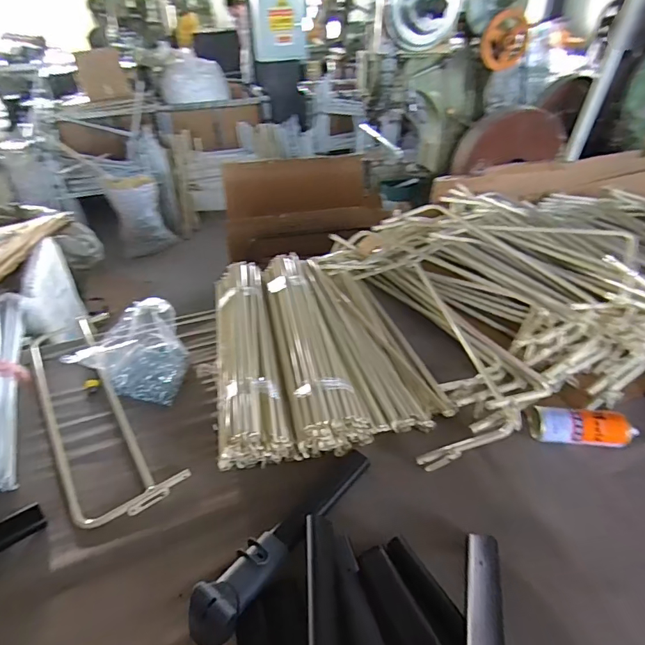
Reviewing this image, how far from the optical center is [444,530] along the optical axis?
0.752 m

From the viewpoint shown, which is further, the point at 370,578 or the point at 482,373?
the point at 482,373

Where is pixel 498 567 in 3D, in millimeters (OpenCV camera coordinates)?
(262, 364, 673)

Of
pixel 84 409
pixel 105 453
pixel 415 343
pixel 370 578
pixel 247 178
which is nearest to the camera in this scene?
pixel 370 578

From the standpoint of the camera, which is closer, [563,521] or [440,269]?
[563,521]

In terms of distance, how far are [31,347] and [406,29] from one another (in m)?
1.426

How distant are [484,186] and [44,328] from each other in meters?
1.598

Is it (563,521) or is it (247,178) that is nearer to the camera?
(563,521)

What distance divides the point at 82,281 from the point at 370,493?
182.6cm

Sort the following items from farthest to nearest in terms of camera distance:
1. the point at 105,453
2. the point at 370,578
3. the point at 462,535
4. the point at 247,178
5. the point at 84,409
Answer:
the point at 247,178
the point at 84,409
the point at 105,453
the point at 462,535
the point at 370,578

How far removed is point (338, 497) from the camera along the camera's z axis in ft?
2.650

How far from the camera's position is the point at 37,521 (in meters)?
0.791

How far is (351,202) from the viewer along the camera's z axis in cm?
255.8

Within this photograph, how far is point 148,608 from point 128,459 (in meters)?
0.298

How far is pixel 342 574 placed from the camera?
0.667m

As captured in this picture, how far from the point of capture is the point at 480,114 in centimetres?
169.9

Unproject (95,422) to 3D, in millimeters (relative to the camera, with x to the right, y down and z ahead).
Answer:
(-494, 217, 987)

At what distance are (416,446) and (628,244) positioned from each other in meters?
0.807

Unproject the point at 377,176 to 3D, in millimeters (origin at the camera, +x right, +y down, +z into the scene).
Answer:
(228, -600, 1869)

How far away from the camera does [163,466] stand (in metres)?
0.881

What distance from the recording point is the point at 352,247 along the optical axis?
149.5 cm

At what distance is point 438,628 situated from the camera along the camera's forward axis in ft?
1.950

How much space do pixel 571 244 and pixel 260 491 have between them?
1.088 metres
